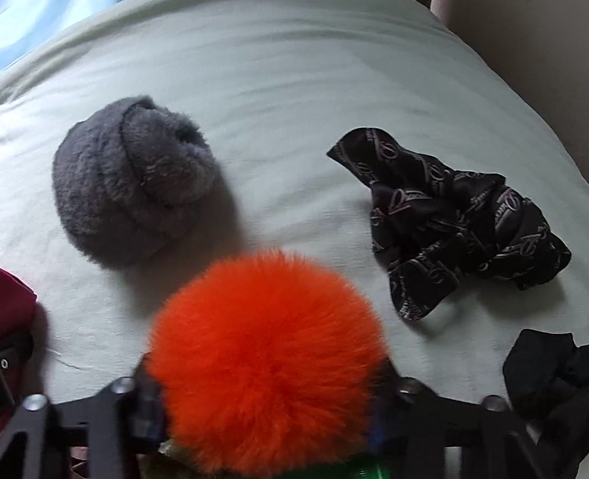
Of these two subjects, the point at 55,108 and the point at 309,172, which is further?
the point at 55,108

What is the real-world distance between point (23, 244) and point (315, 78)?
260mm

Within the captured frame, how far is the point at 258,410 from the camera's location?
6.6 cm

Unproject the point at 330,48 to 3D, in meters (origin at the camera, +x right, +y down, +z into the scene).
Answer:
(0.037, -0.175, 0.249)

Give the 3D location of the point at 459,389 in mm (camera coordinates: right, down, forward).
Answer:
(72, 62, 108)

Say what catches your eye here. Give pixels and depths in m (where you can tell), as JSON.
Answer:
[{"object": "crumpled black cloth", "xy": [557, 387]}, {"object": "black patterned scarf", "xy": [455, 225], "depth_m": 0.110}, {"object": "grey fuzzy hat", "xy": [136, 179], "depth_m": 0.108}, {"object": "fluffy orange pompom", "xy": [268, 357], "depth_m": 0.072}]

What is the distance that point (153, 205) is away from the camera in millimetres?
117

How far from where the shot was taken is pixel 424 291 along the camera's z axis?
0.110 m

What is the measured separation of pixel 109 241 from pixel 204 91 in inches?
6.53

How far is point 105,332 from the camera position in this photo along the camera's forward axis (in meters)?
0.133

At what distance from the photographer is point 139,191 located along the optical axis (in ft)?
0.361

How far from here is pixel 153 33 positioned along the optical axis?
1.029 feet

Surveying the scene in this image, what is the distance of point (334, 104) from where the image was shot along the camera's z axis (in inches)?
8.01

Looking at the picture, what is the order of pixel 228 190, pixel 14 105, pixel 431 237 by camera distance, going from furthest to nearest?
1. pixel 14 105
2. pixel 228 190
3. pixel 431 237

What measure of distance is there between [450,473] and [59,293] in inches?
8.81

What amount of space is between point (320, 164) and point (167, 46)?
264 millimetres

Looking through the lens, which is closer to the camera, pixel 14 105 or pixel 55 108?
pixel 55 108

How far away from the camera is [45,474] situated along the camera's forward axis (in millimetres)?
34
